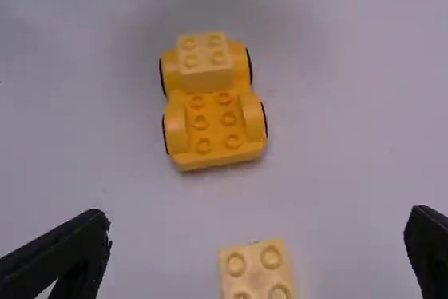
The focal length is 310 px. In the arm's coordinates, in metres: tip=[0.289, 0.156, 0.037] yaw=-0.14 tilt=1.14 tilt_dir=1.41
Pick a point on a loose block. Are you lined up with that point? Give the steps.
Loose block: pixel (257, 270)
Where the gripper would land, going straight down: (253, 268)
Error right in the image ≈ 0.002 m
Error up in the image ≈ -0.001 m
Image right, in the arm's axes = (cos(yaw), sin(yaw)) = (cos(-0.14), sin(-0.14)) = (0.990, -0.140)
Image up, in the arm's axes = (-sin(yaw), cos(yaw)) = (0.140, 0.990)
Move = error right * image right + error up * image up = 0.002 * (0.990, -0.140) + (-0.001) * (0.140, 0.990) = (0.002, -0.001) m
Target = tip + move = (0.289, 0.156) + (0.002, -0.001) = (0.291, 0.155) m
Length of the move = sqrt(0.002^2 + (-0.001)^2) = 0.002 m
Lined up (within 0.02 m)? 0.002 < 0.02, so yes
